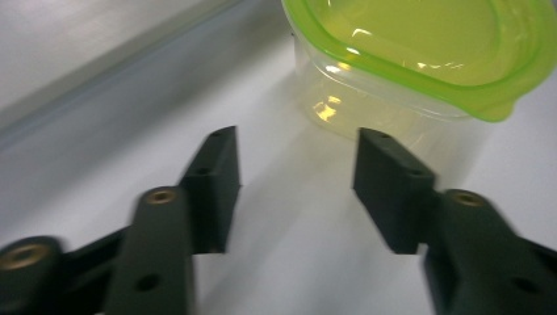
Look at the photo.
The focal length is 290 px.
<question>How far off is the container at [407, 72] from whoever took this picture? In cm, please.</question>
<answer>8.8 cm from the camera.</answer>
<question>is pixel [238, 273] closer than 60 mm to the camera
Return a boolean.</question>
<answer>false</answer>
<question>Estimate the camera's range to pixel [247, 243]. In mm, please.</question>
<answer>Looks like 121 mm.</answer>
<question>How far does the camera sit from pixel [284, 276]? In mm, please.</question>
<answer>Roughly 116 mm from the viewpoint.</answer>
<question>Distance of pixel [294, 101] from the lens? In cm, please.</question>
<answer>That's 15.7 cm.</answer>
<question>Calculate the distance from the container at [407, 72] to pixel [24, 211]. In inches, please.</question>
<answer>I get 6.2 in.</answer>
